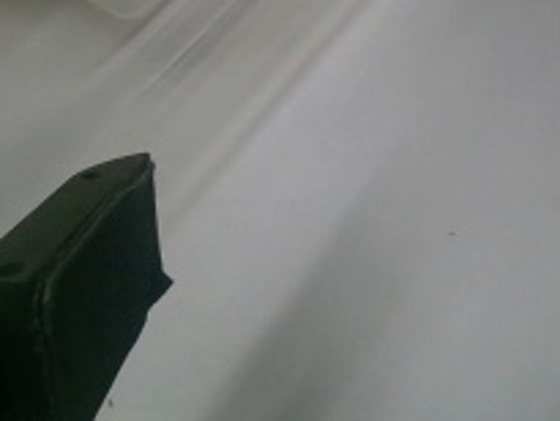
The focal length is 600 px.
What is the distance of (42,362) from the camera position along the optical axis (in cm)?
7.0

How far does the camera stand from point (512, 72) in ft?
0.65

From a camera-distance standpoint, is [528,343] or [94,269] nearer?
[94,269]

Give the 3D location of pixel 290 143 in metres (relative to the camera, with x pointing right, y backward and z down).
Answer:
(0.004, -0.185, -0.021)

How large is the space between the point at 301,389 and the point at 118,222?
3.43 inches

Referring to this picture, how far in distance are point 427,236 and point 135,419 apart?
9.2 centimetres

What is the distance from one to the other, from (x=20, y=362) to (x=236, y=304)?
9.5 cm

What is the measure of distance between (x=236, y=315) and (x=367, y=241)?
0.139ft

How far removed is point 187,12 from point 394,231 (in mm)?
107

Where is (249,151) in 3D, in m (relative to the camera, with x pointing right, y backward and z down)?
(-0.009, -0.184, -0.018)

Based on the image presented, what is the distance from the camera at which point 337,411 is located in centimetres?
15.1

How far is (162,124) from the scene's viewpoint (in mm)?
188

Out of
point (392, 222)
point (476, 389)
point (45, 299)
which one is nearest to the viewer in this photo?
point (45, 299)

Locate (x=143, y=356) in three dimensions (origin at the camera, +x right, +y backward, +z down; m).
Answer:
(-0.035, -0.158, 0.037)

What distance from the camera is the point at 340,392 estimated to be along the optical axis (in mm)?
153

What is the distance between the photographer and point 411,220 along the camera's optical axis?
0.569 ft

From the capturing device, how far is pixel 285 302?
163 millimetres

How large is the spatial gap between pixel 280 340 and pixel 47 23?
13.5 centimetres

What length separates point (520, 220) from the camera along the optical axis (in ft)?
0.57

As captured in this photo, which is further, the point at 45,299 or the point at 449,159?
the point at 449,159

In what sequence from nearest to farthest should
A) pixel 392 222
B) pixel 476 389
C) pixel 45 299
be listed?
pixel 45 299
pixel 476 389
pixel 392 222

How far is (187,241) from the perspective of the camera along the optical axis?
0.17 m

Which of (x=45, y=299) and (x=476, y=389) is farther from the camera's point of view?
(x=476, y=389)
